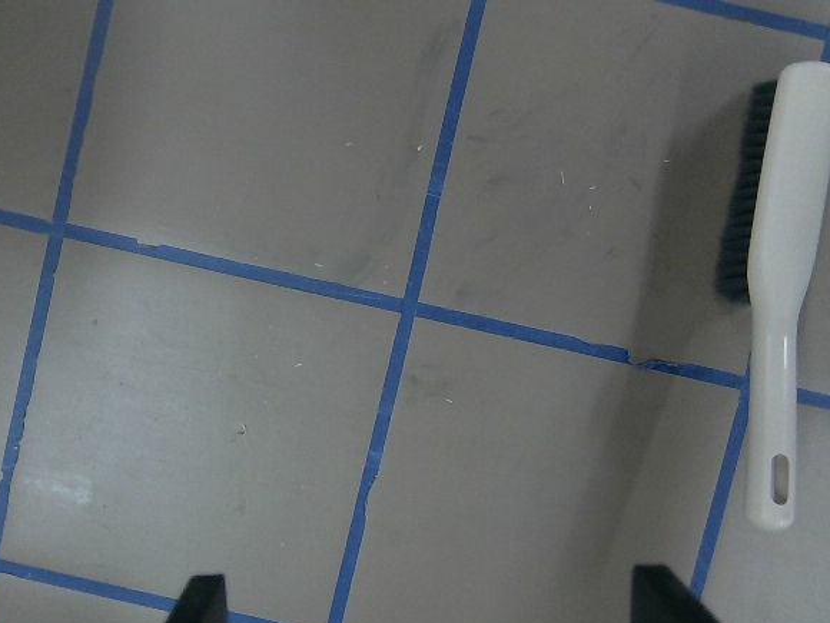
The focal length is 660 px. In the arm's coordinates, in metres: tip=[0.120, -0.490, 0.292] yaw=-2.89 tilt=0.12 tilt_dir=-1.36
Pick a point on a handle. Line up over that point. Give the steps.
Handle: at (770, 421)
Going straight down, the gripper lands at: (395, 436)
Error right in the picture ≈ 0.211 m
Error up in the picture ≈ 0.013 m
Picture right, in the arm's axes = (cos(yaw), sin(yaw)) = (cos(-2.89), sin(-2.89)) = (-0.969, -0.249)
Picture up, in the arm's axes = (-sin(yaw), cos(yaw)) = (0.249, -0.969)
Move = error right × picture right + error up × picture up = 0.211 × (-0.969, -0.249) + 0.013 × (0.249, -0.969) = (-0.201, -0.065) m
New position = tip + move = (0.120, -0.490) + (-0.201, -0.065) = (-0.081, -0.555) m
Length of the move = √((-0.201)² + (-0.065)²) = 0.211 m
Lined up to begin with (within 0.02 m)? 0.211 ≥ 0.02, so no
